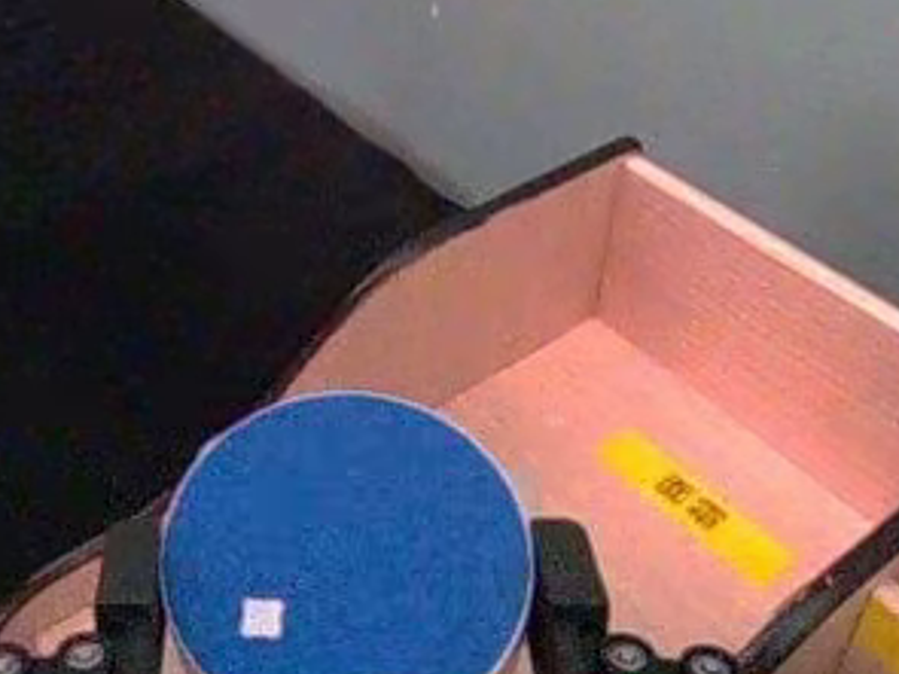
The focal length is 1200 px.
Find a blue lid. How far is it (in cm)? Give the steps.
Pixel: (348, 565)
Edges: (163, 567), (531, 567)
Span in pixels = 531 - 163 = 368 px
Physical span ~ 4.6 cm
Depth = focal length * physical span / span in pixels = 1200 * 4.6 / 368 = 15.0 cm
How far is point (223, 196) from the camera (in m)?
0.523
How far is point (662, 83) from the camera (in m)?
0.400
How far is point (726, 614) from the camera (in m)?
0.257
